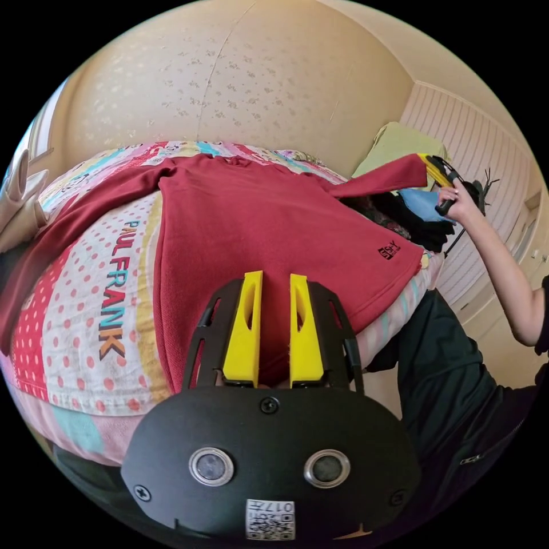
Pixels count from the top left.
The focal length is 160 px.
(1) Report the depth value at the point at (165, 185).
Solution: roughly 21.5 centimeters
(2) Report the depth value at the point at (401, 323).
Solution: roughly 22.0 centimeters
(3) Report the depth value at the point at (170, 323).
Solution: roughly 9.7 centimeters
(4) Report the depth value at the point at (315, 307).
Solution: roughly 9.4 centimeters
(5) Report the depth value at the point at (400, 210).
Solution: roughly 48.0 centimeters
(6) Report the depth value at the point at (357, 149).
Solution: roughly 159.5 centimeters
